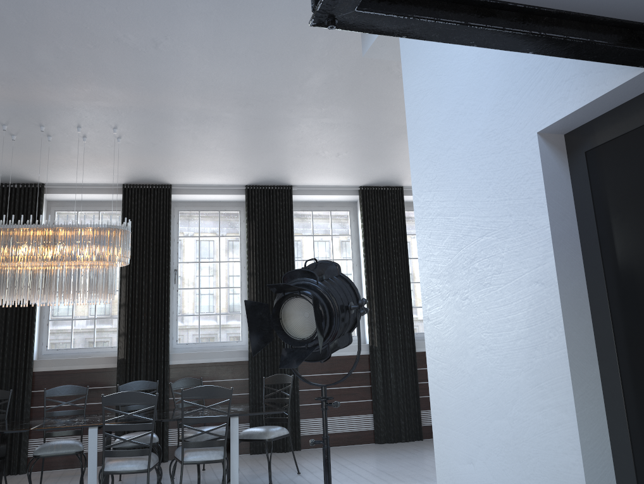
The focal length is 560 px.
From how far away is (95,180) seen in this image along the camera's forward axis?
6.82 meters

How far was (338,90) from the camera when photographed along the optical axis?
15.3ft

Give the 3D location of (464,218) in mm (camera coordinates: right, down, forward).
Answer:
(605, -101, 2377)

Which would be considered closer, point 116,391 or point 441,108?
point 441,108

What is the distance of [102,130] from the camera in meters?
5.28

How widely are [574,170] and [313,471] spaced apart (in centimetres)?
465

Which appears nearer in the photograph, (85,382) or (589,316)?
(589,316)

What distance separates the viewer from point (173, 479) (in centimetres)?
473

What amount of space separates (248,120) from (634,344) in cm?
414

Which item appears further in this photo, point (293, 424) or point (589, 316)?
point (293, 424)

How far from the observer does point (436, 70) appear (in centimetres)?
261

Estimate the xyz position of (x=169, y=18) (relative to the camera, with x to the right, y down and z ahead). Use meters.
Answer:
(-0.98, -1.43, 3.54)

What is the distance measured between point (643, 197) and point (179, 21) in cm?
299

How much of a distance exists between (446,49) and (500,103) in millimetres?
530

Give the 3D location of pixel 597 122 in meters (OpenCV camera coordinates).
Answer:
(0.90, -0.39, 1.81)

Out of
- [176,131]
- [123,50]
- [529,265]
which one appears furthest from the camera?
[176,131]

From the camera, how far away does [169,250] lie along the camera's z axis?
6.96 meters

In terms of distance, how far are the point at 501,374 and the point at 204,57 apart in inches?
121

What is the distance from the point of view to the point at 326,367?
23.4ft

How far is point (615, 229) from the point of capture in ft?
5.75

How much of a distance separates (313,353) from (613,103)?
53.8 inches

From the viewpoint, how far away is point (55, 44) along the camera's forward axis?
12.4ft

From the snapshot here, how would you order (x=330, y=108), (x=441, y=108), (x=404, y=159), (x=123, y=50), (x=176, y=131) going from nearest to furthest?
1. (x=441, y=108)
2. (x=123, y=50)
3. (x=330, y=108)
4. (x=176, y=131)
5. (x=404, y=159)
